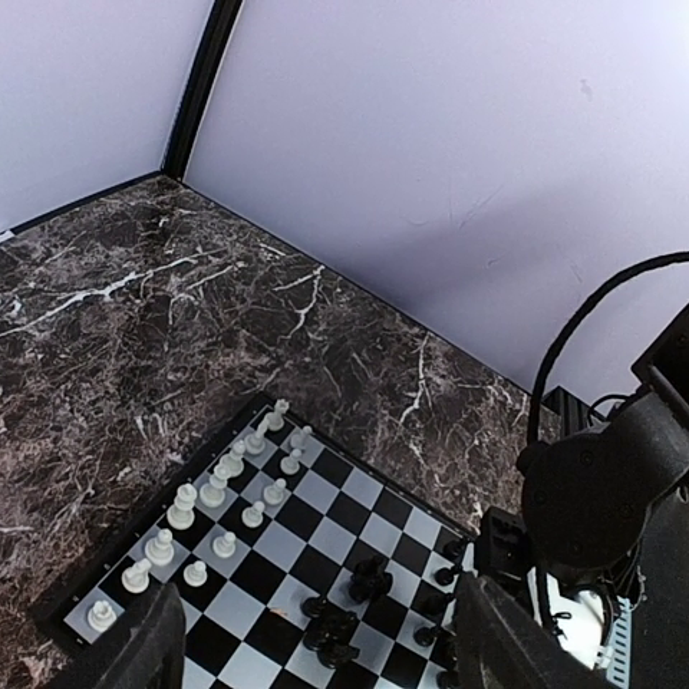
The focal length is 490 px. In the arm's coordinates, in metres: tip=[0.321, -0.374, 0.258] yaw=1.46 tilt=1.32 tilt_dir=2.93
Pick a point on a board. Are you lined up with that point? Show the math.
Board: pixel (342, 516)
Spot straight below the gripper: below the picture
Offset right in the picture ≈ 0.112 m
Offset up in the picture ≈ 0.171 m
Picture right, in the arm's axes = (cos(yaw), sin(yaw)) = (cos(1.46), sin(1.46)) = (0.111, 0.994)
Picture up, in the arm's axes = (-sin(yaw), cos(yaw)) = (-0.994, 0.111)
Move = offset right * picture right + offset up * picture up = 0.112 * (0.111, 0.994) + 0.171 * (-0.994, 0.111) = (-0.158, 0.130) m
Target = tip + move = (0.321, -0.374) + (-0.158, 0.130) = (0.163, -0.244) m
Distance to move = sqrt((-0.158)^2 + 0.130^2) = 0.205 m
Lined up (within 0.02 m)? 0.205 >= 0.02, so no
